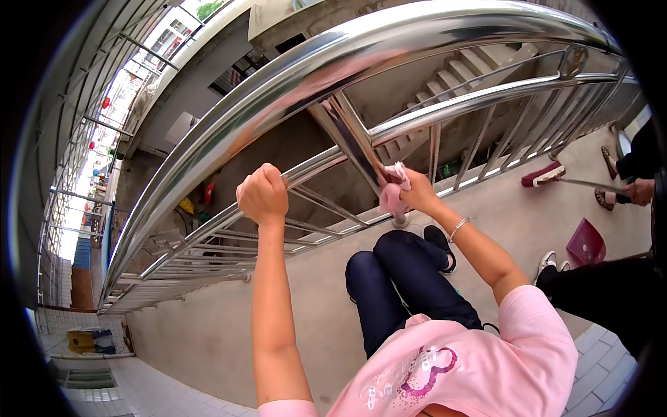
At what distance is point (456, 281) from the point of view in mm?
848

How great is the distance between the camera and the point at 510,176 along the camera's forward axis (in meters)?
0.84

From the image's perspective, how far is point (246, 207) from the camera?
0.34 metres

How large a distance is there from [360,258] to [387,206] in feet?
0.68

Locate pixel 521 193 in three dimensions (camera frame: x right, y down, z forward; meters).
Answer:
(0.867, -0.135, 0.759)

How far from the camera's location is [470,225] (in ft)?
1.19

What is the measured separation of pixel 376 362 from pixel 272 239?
26.6cm

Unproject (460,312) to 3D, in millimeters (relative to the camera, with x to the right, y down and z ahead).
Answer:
(318, 245, 479)

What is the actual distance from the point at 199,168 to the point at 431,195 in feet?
1.33

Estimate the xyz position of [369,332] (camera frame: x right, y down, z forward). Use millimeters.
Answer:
(79, 322, 562)

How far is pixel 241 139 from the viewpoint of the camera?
0.20m

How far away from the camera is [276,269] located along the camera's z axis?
312 millimetres

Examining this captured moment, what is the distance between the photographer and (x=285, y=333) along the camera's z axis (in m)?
0.28

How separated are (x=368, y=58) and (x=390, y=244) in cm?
50.3

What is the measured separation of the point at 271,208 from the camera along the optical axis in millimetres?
332

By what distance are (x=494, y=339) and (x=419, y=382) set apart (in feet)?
0.37

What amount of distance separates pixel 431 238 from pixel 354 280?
1.587ft

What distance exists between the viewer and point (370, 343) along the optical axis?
558mm
